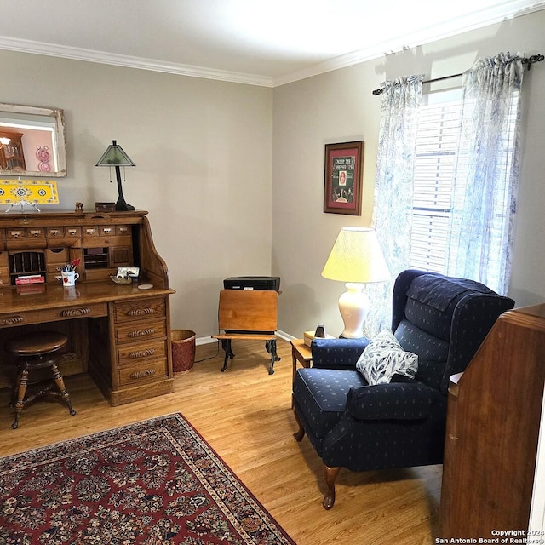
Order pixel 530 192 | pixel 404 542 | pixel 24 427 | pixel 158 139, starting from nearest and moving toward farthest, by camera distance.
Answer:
1. pixel 404 542
2. pixel 530 192
3. pixel 24 427
4. pixel 158 139

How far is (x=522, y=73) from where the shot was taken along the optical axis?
93.6 inches

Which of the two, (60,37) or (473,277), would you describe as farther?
(60,37)

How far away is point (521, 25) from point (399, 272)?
4.94ft

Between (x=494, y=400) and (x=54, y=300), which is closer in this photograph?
(x=494, y=400)

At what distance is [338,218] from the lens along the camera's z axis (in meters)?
3.79

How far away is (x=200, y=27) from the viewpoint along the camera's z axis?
9.63ft

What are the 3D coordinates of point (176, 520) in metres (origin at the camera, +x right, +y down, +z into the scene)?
(-0.43, 1.11, 2.12)

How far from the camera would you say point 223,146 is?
4.28 meters

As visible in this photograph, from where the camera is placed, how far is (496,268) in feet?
8.36

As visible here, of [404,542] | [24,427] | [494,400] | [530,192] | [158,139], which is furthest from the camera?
[158,139]

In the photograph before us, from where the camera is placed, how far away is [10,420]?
118 inches

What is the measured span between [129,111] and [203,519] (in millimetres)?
3048

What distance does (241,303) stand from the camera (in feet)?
12.5

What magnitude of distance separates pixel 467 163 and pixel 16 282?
303cm

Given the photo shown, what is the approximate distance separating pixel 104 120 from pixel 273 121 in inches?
61.7

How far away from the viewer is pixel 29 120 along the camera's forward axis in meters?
3.39

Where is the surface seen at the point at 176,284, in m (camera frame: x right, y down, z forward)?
(-0.86, 0.11, 4.24)

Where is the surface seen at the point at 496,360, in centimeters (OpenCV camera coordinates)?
(74, 29, 155)

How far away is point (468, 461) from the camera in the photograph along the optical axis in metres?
1.69

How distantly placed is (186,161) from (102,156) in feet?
2.52

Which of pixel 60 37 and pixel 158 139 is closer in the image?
pixel 60 37

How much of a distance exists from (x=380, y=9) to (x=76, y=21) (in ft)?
5.93
